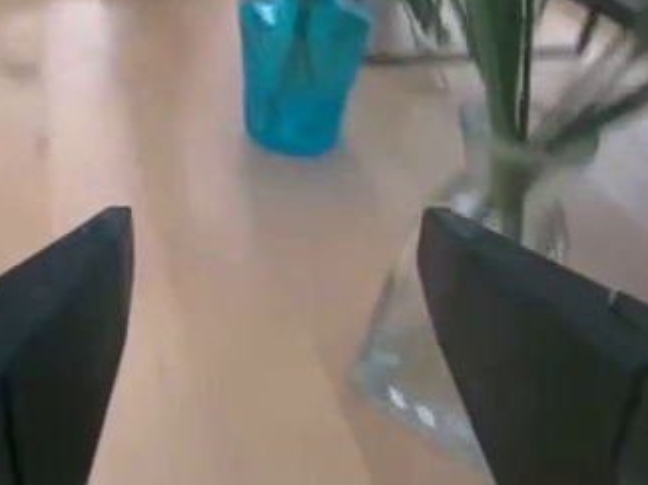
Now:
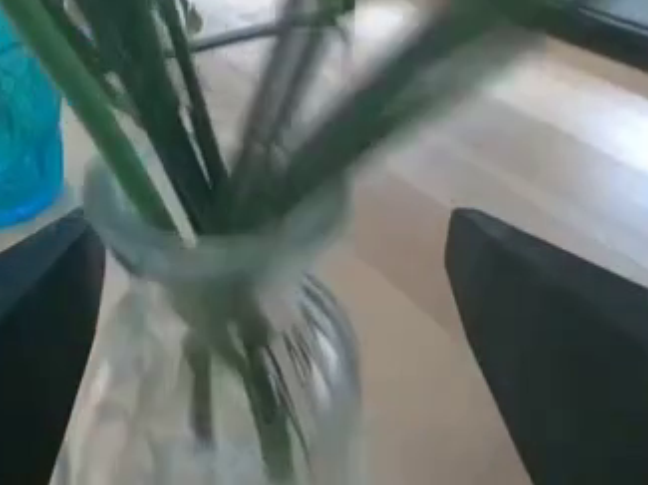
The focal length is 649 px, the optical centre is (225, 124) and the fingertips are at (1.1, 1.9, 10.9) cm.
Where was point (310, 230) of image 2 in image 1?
[574, 158]
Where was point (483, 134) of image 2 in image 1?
out of view
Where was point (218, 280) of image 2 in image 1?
[520, 164]
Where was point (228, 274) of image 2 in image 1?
[526, 163]
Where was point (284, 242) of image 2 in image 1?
[559, 160]
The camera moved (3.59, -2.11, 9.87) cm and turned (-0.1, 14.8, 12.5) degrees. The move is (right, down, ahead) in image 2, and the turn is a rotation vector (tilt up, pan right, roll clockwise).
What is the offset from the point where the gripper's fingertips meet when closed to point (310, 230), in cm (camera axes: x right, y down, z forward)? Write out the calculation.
Match in image 1: (574, 158)
Lens distortion: small
Corrected for the turn = (574, 158) rotated by (0.1, -14.8, -12.5) degrees = (381, 102)
Shift in y = 102 - 230 = -128 px
Pixels from centre = 102 - 124 = -22 px
Depth = (focal length × move down - pixels from centre × move ahead) / shift = (649 × (-2.11) - (-22) × 9.87) / (-128) = (-1369.39 - (-217.14)) / (-128) = -1152.25 / (-128) = 9.0 cm
Right of the camera = (x - centre x) × depth / focal length = (310 - 225) × 9.0 / 649 = 1.2 cm
Down from the camera = (y - centre y) × depth / focal length = (230 - 124) × 9.0 / 649 = 1.5 cm
From the fingertips = (right, down, depth) - fingertips = (1.2, 1.5, 9.0) - (1.1, 1.9, 10.9) = (0.1, -0.4, -1.9) cm
Between the fingers? maybe
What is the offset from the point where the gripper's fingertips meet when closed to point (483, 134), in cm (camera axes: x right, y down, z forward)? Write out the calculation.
Match in image 1: out of view, so can't triangulate
Depth by eye ≈ 30.5 cm
Right of the camera = (x - centre x) × depth / focal length = (483 - 225) × 30.5 / 649 = 12.1 cm
Down from the camera = (y - centre y) × depth / focal length = (134 - 124) × 30.5 / 649 = 0.5 cm
From the fingertips = (right, down, depth) - fingertips = (12.1, 0.5, 30.5) - (1.1, 1.9, 10.9) = (11.0, -1.4, 19.6) cm
Between the fingers? no
